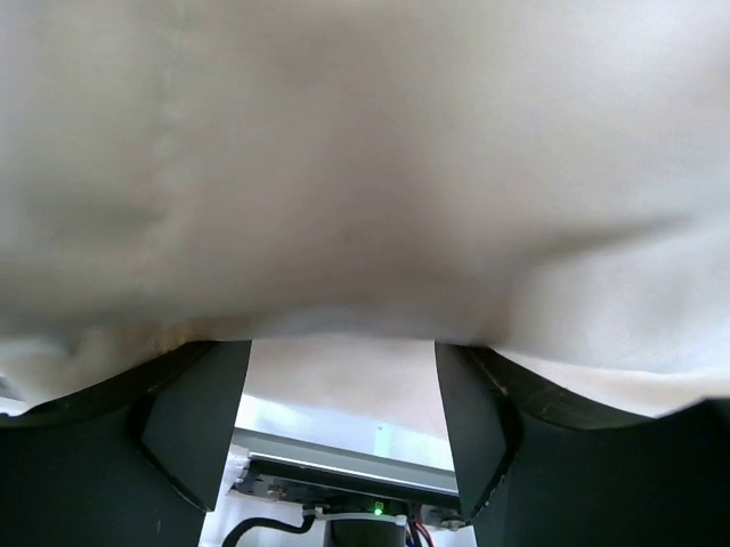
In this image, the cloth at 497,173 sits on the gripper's right.
